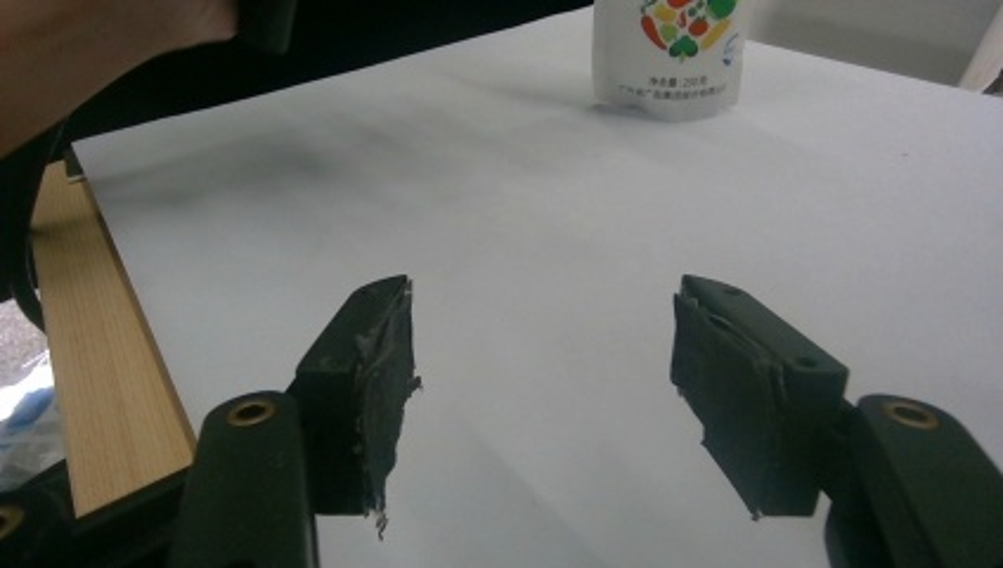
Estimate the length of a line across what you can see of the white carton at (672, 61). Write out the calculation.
Real size ≈ 9.3 cm
Edge pixels: (592, 61), (741, 61)
Size in pixels = 741 − 592 = 149 px
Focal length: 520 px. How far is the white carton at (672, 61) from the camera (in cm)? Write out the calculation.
Depth = focal length × real size / size in pixels = 520 × 9.3 / 149 = 32.5 cm
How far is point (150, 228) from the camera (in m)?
0.264
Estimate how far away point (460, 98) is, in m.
0.373
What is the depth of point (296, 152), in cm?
31.9
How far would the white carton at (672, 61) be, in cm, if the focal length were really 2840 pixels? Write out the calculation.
Depth = focal length × real size / size in pixels = 2840 × 9.3 / 149 = 177.3 cm
